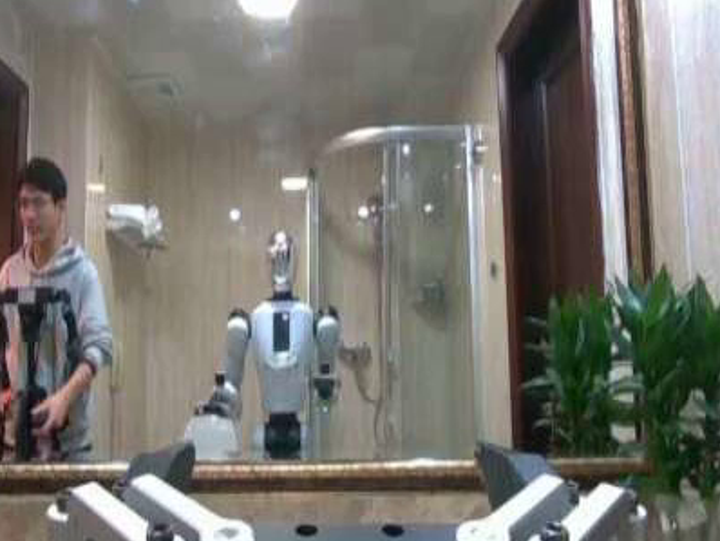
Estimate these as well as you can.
In this image, the depth of the spot at pixel (246, 218) is roughly 10.4 feet.
The depth of the spot at pixel (690, 518) is 2.9 feet.
The direct distance between the spot at pixel (149, 275) and the spot at pixel (78, 69) works out to 3.3 feet.
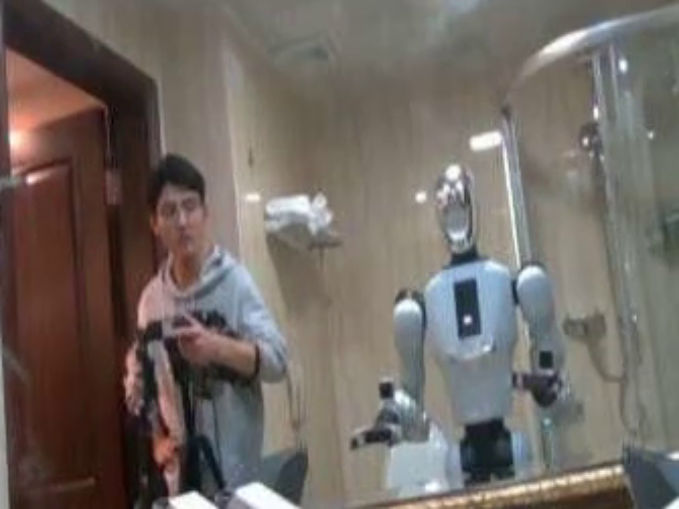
In this image, the depth of the spot at pixel (201, 461) is roughly 5.7 feet.
The depth of the spot at pixel (213, 230) is 7.4 feet.
The direct distance between the spot at pixel (201, 461) and the spot at pixel (471, 384) works out to 2.3 feet.
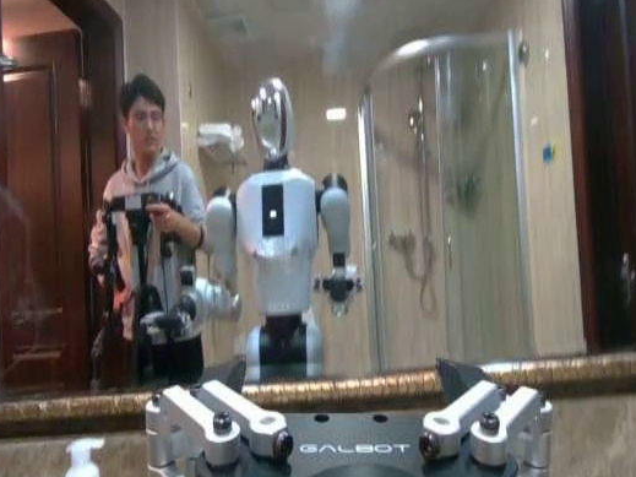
In this image, the depth of the spot at pixel (45, 290) is roughly 5.7 feet.
The depth of the spot at pixel (625, 117) is 4.4 feet.
The direct distance between the spot at pixel (548, 63) and the spot at pixel (45, 290) works out to 7.5 feet.
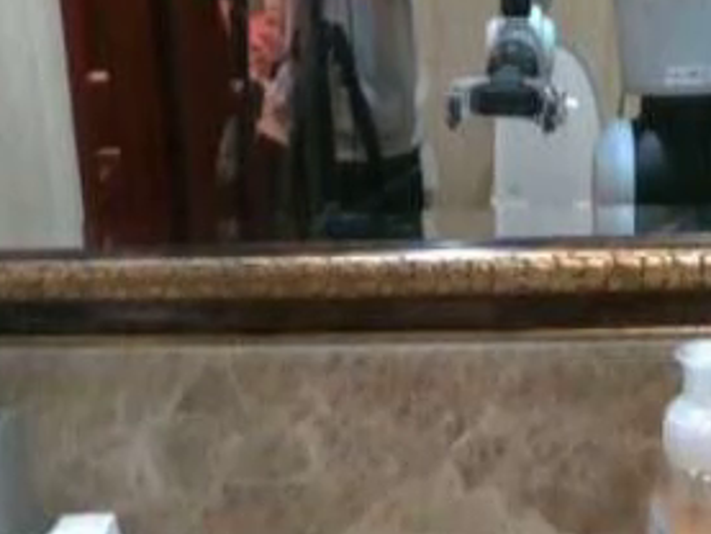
In this image, the depth of the spot at pixel (60, 44) is roughly 3.4 feet.
The depth of the spot at pixel (26, 222) is 3.3 feet.
The direct distance between the spot at pixel (60, 44) and the spot at pixel (455, 296) works out to 2.4 feet.
